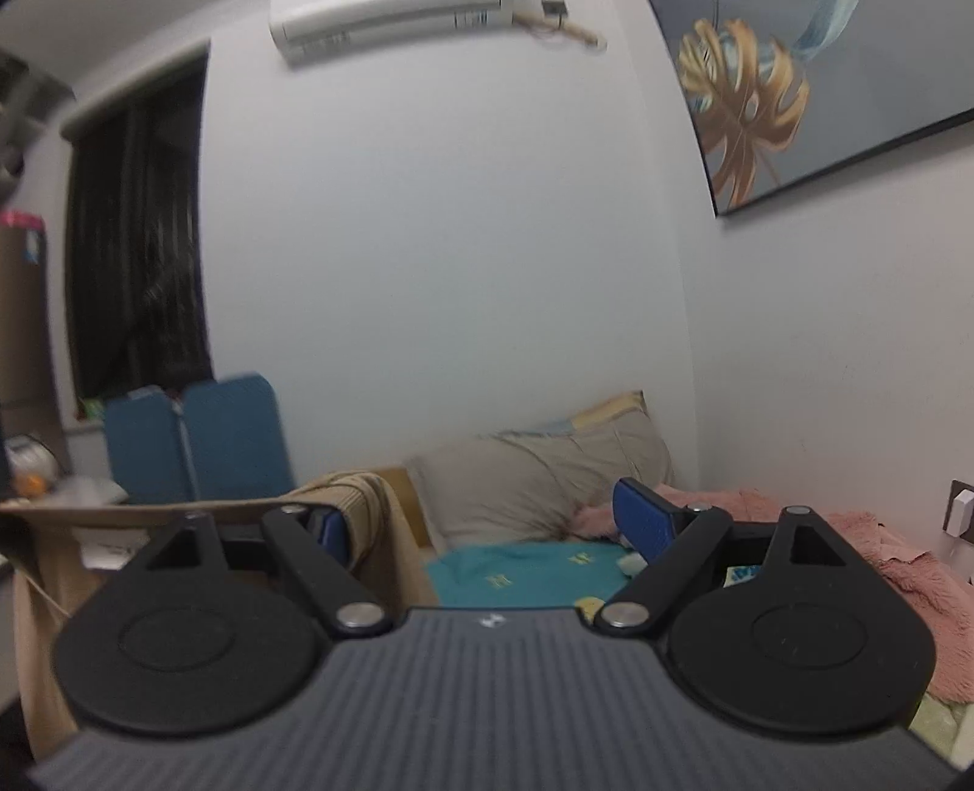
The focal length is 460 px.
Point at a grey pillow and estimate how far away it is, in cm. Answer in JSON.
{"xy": [505, 487], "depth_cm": 108.9}
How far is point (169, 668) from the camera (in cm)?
3.7
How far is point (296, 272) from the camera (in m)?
1.240
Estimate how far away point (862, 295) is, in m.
0.590
